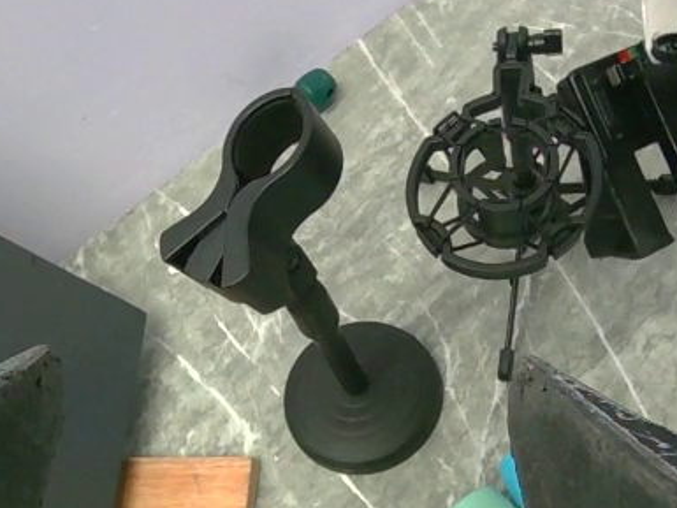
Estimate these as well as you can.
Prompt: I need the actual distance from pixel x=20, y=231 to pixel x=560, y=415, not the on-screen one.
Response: 60.3 centimeters

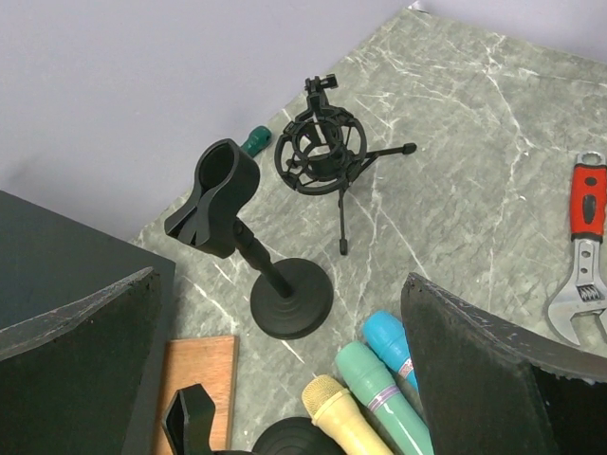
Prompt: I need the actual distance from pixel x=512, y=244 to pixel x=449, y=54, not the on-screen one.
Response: 37.5 centimeters

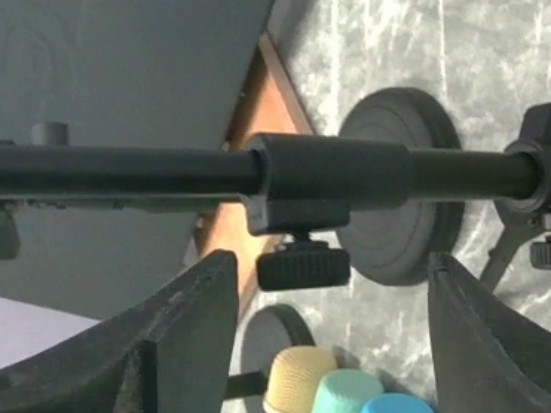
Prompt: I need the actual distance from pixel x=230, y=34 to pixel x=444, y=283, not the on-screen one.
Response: 37.0 centimeters

